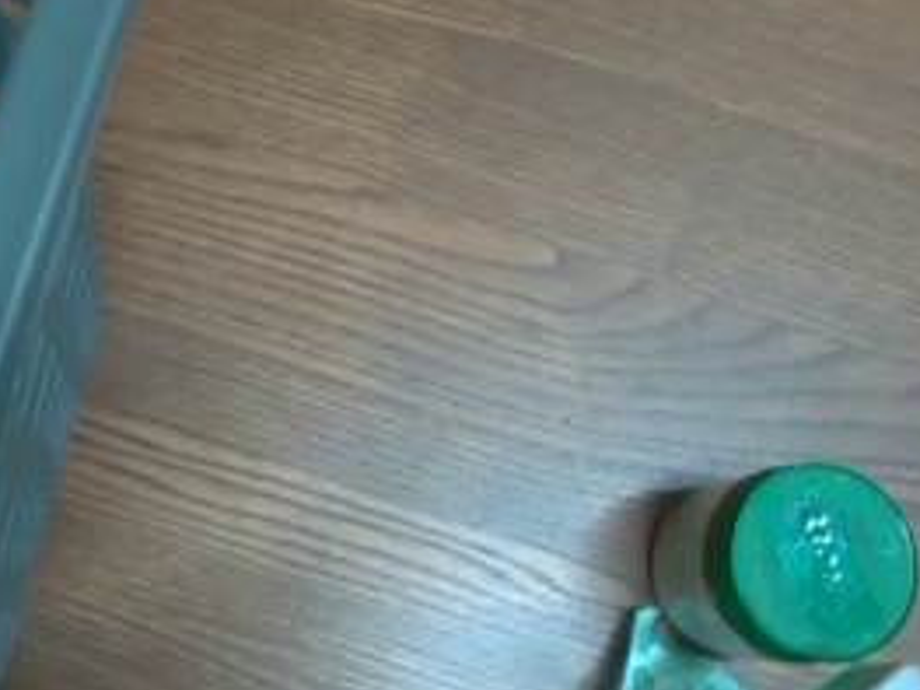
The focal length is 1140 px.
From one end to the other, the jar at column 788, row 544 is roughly 3.8 inches.
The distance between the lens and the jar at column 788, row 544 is 14.7 inches.
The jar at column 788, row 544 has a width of 2.4 inches.
